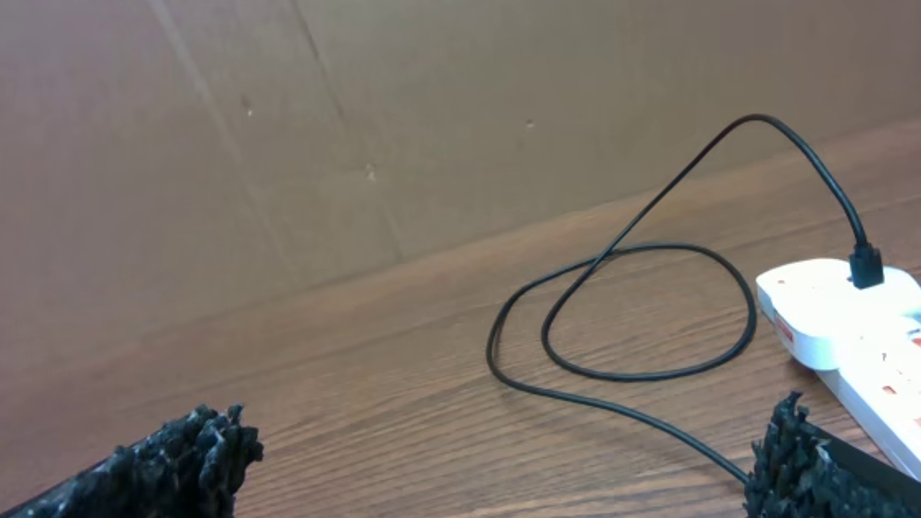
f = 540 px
Operator: Side of the connector with respect to the end effector: left or right?
A. left B. right
Robot: B
Operator: How far is the connector in front of your fingers, counting only the direction they point?
A. 10.3 inches B. 4.6 inches C. 6.9 inches
Robot: C
